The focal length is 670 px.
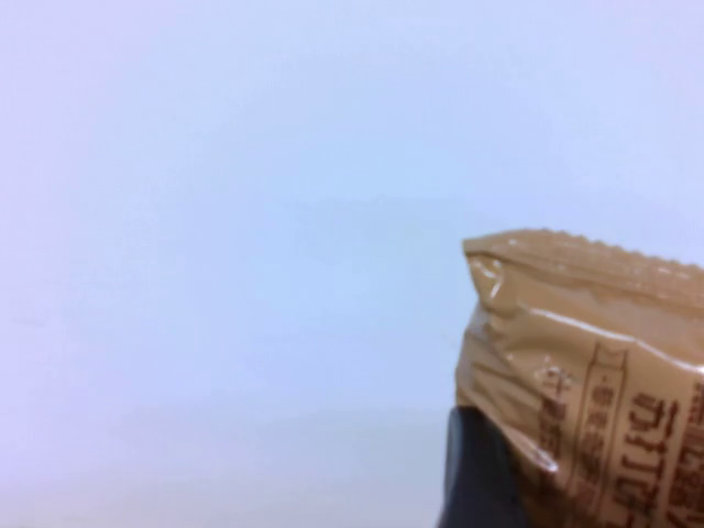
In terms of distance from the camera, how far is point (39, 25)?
0.278m

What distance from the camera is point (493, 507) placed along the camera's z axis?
0.277 ft

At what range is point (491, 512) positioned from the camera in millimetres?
84

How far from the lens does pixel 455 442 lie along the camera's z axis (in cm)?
10.2

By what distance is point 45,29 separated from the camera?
27.8 cm

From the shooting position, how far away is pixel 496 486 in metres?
0.089
